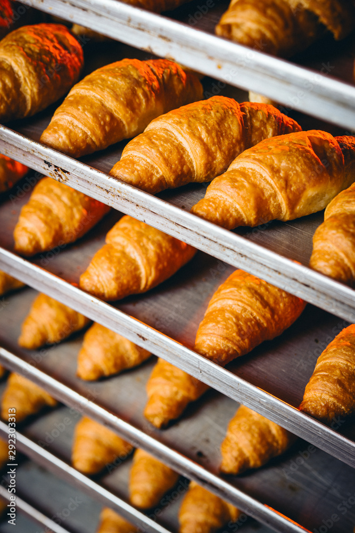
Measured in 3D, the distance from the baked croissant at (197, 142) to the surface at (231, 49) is 4.2 inches.
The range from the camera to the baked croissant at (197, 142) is 14.4 inches.
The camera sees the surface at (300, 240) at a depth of 13.5 inches.
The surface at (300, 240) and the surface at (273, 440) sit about 7.9 inches from each other.
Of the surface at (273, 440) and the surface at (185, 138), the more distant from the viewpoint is the surface at (273, 440).
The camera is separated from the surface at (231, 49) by 10.4 inches.
